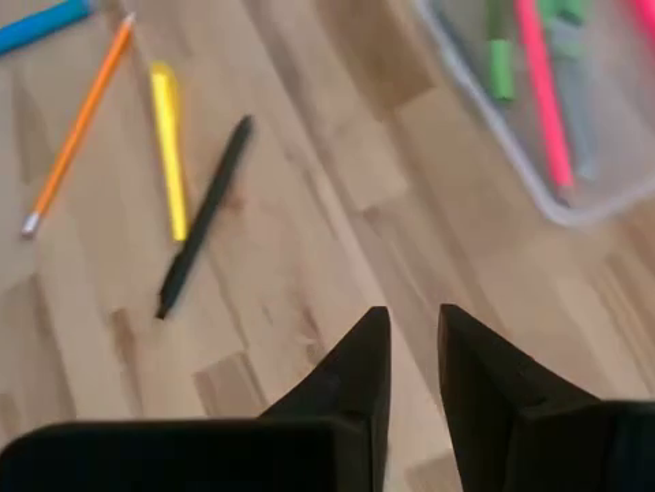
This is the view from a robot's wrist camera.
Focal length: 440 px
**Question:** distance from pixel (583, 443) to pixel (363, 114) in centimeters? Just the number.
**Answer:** 26.1

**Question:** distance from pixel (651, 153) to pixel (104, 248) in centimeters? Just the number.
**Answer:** 35.1

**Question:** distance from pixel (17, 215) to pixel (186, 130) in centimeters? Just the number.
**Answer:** 15.2

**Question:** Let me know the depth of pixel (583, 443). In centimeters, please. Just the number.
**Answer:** 4.2

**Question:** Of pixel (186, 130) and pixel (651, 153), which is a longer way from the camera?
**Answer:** pixel (186, 130)

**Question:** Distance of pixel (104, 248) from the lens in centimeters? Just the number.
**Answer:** 32.5

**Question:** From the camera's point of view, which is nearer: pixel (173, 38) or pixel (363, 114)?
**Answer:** pixel (363, 114)

